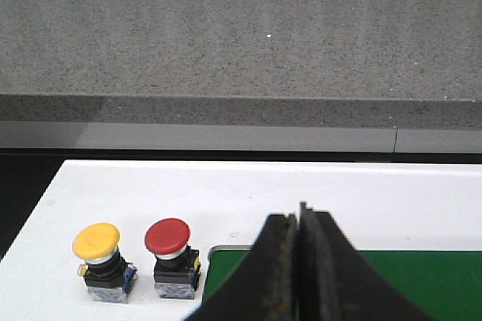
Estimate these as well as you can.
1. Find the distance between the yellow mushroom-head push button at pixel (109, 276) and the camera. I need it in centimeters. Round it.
Roughly 43 centimeters from the viewpoint.
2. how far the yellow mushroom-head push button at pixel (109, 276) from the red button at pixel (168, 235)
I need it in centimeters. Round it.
That's roughly 7 centimeters.
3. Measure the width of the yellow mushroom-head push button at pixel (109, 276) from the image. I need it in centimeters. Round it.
roughly 4 centimeters
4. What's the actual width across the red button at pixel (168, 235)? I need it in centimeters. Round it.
My estimate is 4 centimeters.
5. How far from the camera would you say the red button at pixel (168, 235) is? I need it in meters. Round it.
The camera is 0.42 meters from the red button at pixel (168, 235).
